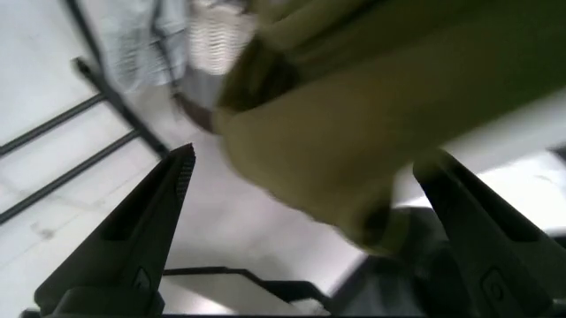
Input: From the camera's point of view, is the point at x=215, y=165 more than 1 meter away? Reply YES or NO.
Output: NO.
